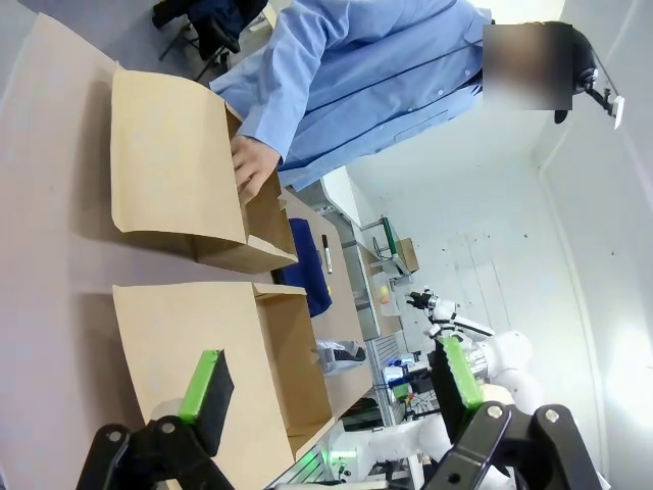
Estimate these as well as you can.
Determine whether the navy zip pouch at (307, 260) or the point at (444, 222) is closer to the camera.
navy zip pouch at (307, 260)
If you measured from the camera, would the point at (107, 470) or the point at (315, 18) be closer?
point at (107, 470)
the camera and the point at (109, 422) more than 15 cm apart? Write 1 for yes and 0 for no.
1
Where along the depth axis is the point at (344, 378), counting from the camera? (Unit: cm)
94.6
Distance to the point at (407, 26) exceeds distance to the point at (215, 107) by how much? (Unit: cm)
12.0
need distance the point at (344, 378) to the navy zip pouch at (307, 260)
(Unit: cm)
36.4
